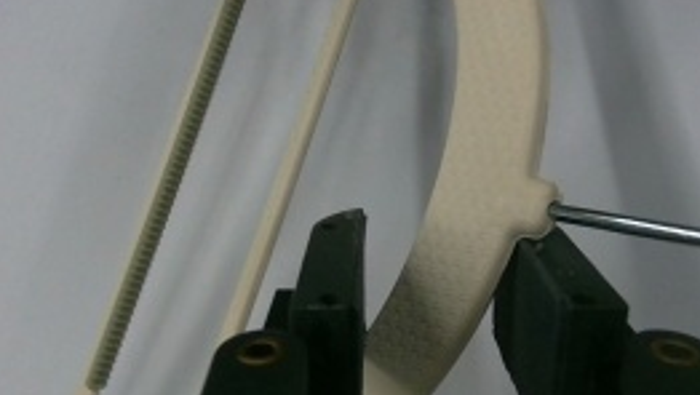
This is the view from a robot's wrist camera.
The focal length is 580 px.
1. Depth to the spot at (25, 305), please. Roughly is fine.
26 cm
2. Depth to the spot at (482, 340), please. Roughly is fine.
15 cm
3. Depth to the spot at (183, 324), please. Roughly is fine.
20 cm
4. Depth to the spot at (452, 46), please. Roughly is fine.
20 cm
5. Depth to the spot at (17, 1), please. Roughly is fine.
44 cm
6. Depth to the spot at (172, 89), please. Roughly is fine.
28 cm
